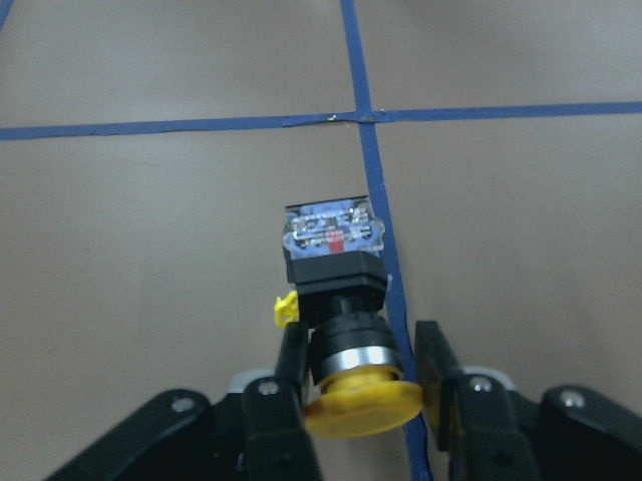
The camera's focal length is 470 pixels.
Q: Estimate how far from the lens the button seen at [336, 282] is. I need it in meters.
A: Approx. 0.154 m
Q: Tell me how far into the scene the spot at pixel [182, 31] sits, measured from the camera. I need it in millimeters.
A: Approx. 318 mm
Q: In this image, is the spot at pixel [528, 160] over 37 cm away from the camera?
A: Nope
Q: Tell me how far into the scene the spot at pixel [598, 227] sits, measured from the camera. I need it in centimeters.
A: Approx. 24.8 cm
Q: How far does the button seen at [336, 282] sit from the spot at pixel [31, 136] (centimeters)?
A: Approx. 22.0 cm
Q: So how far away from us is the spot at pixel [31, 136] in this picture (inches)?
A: Approx. 10.6 in
